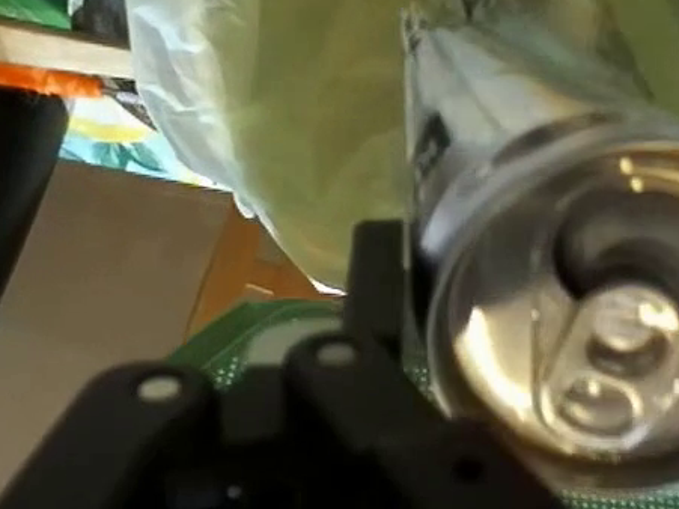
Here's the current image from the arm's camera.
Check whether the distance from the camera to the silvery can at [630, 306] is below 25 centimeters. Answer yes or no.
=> Yes
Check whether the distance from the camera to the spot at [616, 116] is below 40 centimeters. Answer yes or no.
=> Yes
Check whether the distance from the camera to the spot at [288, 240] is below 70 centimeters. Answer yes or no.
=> Yes
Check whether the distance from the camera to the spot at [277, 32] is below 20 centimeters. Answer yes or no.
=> No
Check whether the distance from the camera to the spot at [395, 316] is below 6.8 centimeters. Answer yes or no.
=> No
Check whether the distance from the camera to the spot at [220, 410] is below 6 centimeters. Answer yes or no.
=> No
